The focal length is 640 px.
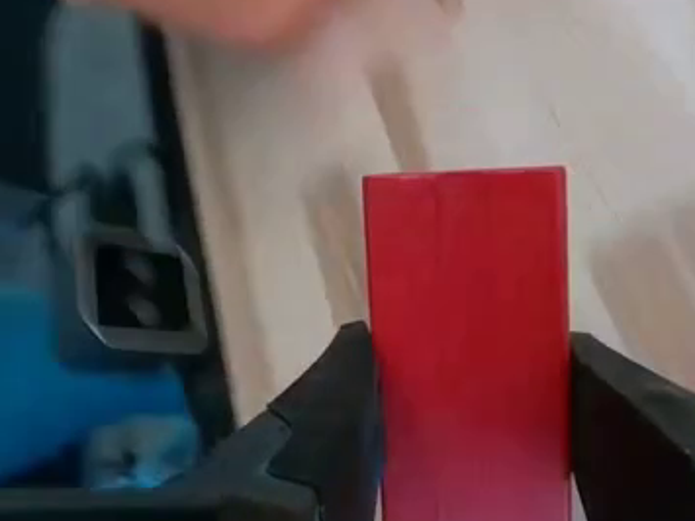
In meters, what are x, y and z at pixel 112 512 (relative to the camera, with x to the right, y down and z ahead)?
(-0.013, 0.014, 0.036)

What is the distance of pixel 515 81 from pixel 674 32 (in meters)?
0.046

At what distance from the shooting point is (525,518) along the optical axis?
3.60 inches

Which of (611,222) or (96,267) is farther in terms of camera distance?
(96,267)

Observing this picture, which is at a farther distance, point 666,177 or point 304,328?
point 304,328

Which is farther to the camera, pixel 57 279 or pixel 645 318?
pixel 57 279

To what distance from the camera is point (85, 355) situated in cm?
22.4

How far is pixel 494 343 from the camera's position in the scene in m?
0.090

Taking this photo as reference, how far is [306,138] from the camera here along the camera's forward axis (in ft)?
0.792

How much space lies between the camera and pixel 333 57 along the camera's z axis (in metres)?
0.240

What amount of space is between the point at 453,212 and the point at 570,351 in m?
0.028

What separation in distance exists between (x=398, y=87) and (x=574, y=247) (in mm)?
87

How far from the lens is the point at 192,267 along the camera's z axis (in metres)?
0.254

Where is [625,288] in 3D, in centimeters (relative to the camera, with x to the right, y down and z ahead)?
(7.1, 0.7, 15.4)

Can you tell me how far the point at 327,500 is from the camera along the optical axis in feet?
0.218

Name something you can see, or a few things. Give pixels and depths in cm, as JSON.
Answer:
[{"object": "red block", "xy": [466, 353], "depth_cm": 9.1}]

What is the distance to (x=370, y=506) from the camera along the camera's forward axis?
0.092 metres

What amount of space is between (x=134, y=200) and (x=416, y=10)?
0.144 metres
